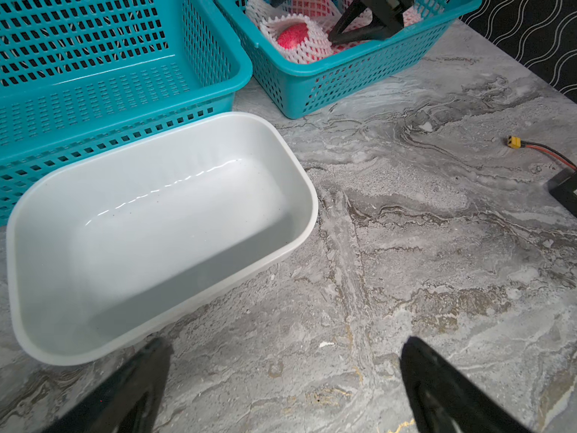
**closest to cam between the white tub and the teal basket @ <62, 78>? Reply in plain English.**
The white tub is closest.

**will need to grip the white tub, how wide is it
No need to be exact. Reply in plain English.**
About 16 cm, judging by the image.

